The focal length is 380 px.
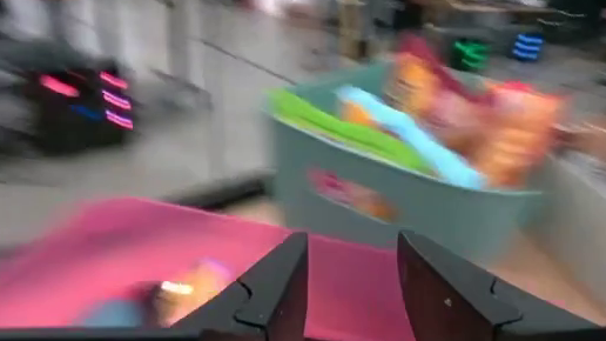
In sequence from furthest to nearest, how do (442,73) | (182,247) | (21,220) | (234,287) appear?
(21,220) → (442,73) → (182,247) → (234,287)

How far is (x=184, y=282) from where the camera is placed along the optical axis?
237mm

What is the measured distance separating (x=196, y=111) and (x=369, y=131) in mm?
2799

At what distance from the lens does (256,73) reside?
12.716 ft

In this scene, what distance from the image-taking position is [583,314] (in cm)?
27.6

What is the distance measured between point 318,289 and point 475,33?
4806 millimetres

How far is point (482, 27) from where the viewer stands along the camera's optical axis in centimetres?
432.8

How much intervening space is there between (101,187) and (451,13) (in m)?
3.91

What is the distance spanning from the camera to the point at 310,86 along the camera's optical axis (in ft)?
1.07

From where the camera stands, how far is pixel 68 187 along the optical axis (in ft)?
6.04

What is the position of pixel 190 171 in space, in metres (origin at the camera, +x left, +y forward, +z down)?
(0.603, 2.072, 0.004)

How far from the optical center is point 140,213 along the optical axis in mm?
232

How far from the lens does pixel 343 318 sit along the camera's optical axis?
233 mm

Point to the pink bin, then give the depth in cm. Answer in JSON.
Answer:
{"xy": [112, 243], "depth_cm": 23.1}

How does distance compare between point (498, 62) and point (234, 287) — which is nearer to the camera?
point (234, 287)

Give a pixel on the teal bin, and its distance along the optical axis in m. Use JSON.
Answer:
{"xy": [406, 201], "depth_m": 0.192}

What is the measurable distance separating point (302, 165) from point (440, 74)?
0.17 metres

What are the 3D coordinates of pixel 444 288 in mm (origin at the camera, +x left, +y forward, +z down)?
(-28, 73, 23)

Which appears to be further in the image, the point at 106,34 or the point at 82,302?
the point at 106,34
